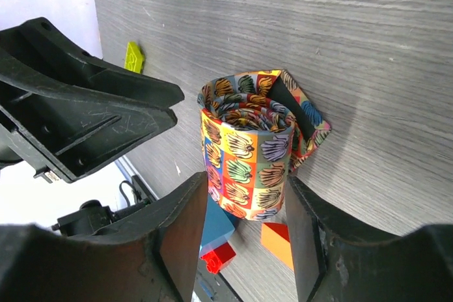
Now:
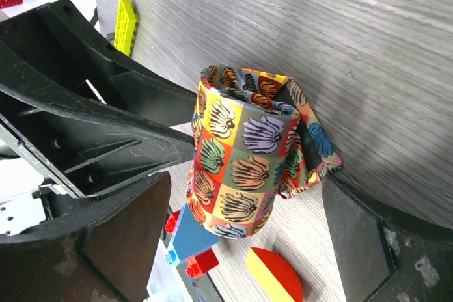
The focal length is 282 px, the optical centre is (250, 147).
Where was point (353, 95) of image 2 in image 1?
[323, 67]
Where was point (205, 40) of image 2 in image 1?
[206, 59]
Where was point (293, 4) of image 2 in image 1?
[272, 14]
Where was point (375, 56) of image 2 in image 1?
[332, 35]
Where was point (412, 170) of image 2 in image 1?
[372, 109]
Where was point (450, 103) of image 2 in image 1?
[385, 52]
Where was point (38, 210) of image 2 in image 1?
hidden
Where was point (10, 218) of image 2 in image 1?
hidden
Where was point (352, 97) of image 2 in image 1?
[323, 69]
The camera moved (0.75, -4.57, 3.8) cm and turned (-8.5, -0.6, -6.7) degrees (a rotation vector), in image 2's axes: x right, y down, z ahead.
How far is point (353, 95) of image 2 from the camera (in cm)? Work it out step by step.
Same point in image 1: (323, 67)
Lens distortion: small
Corrected for the turn = (323, 67) rotated by (8.5, 0.6, 6.7) degrees = (342, 29)
Shift in y = 29 - 95 = -66 px
Pixels from centre = 29 - 147 = -118 px
Depth = (focal length · move down - pixels from centre · move ahead) / shift = (282 · (-4.57) - (-118) · 3.8) / (-66) = (-1288.74 - (-448.4)) / (-66) = -840.34 / (-66) = 12.7 cm
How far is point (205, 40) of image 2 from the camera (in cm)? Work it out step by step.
Same point in image 1: (206, 59)
Lens distortion: small
Corrected for the turn = (206, 59) rotated by (8.5, 0.6, 6.7) degrees = (220, 6)
Shift in y = 6 - 40 = -34 px
Pixels from centre = 6 - 147 = -141 px
Depth = (focal length · move down - pixels from centre · move ahead) / shift = (282 · (-4.57) - (-141) · 3.8) / (-34) = (-1288.74 - (-535.8)) / (-34) = -752.94 / (-34) = 22.1 cm
